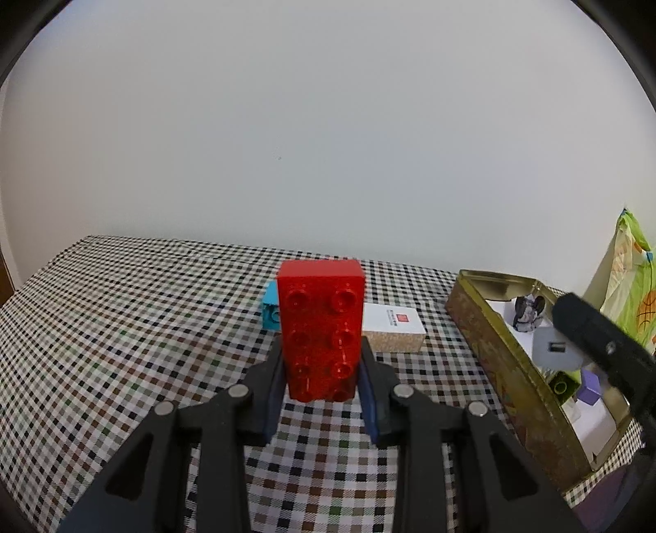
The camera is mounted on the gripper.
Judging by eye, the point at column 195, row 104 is 11.8 in from the camera.
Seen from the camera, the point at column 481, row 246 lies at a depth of 15.6 in.
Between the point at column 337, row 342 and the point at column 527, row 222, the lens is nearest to the point at column 337, row 342.
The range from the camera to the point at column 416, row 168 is 13.4 in.
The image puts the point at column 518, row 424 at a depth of 5.5 in.
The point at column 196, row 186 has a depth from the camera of 14.7 in.
